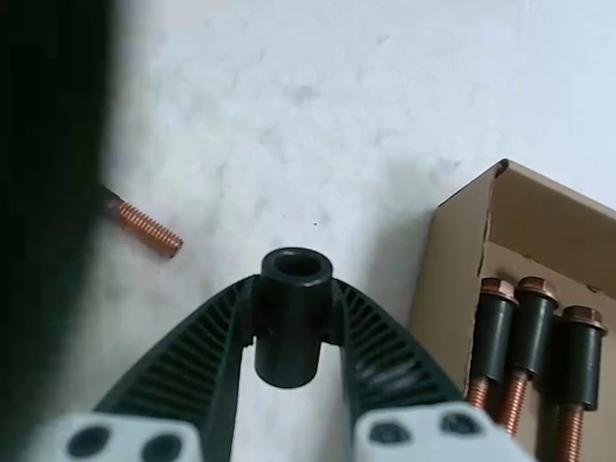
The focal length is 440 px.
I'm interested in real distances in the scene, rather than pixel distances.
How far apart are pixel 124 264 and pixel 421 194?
0.146m

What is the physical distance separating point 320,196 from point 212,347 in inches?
4.70

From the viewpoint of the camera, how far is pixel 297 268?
134mm

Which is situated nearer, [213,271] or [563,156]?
[213,271]

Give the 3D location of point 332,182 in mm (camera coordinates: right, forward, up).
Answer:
(12, 216, 24)

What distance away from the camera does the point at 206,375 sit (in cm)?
9.3

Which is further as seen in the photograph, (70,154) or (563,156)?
(563,156)

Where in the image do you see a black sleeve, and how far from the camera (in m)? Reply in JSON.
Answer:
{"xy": [291, 314], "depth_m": 0.122}

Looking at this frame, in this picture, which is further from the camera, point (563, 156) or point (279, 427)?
point (563, 156)

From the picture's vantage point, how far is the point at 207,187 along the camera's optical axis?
197 millimetres

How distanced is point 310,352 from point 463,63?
229 mm

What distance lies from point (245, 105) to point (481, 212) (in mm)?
123

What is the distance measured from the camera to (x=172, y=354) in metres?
0.099

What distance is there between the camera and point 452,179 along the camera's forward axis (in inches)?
9.38

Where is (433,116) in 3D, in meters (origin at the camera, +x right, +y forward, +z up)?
(0.072, 0.252, 0.066)

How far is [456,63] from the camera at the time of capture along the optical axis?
10.94 inches

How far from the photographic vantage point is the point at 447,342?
164 millimetres

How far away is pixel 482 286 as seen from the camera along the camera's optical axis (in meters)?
0.207
